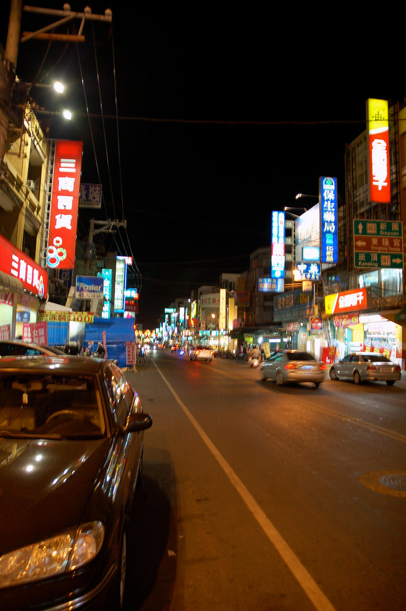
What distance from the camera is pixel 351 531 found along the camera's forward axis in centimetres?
378

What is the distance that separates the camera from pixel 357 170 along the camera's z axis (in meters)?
28.5

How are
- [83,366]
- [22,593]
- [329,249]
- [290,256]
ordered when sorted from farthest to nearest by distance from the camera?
[290,256] > [329,249] > [83,366] > [22,593]

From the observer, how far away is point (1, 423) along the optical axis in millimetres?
3459

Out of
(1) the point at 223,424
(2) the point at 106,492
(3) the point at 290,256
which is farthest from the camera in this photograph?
(3) the point at 290,256

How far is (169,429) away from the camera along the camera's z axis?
26.7 ft

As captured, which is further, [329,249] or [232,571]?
[329,249]

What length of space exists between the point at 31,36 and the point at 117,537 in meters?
11.8

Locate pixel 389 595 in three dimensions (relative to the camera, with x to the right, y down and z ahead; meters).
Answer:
(1.32, 2.04, 2.81)

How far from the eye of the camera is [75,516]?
2199mm

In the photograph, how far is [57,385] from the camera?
3863 millimetres

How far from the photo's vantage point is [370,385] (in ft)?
58.5

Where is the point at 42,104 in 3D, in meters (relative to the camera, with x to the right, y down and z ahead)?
(-5.66, -7.08, 14.08)

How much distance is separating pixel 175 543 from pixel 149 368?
23814 millimetres

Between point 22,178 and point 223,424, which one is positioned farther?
point 22,178

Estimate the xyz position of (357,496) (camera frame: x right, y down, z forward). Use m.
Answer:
(1.79, 2.21, 4.62)

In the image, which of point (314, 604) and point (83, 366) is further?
point (83, 366)

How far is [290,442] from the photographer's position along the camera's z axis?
7137 mm

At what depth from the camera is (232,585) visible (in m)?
2.92

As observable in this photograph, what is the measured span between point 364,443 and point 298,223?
27952 mm

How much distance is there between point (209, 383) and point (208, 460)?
11.6 meters

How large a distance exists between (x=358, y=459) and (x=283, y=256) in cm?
2708

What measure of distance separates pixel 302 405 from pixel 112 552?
9621mm
